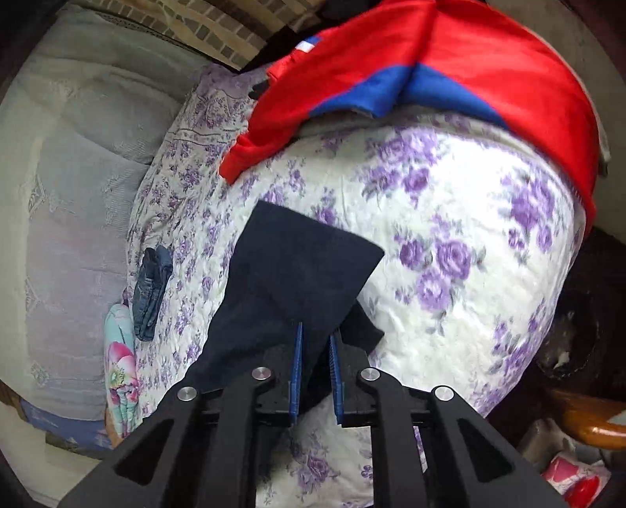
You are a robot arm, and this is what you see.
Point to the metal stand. I can't answer that: there isn't a metal stand in the photo.
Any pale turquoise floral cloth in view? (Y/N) Y.
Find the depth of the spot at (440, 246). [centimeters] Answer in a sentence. The spot at (440, 246) sits about 12.3 centimeters away.
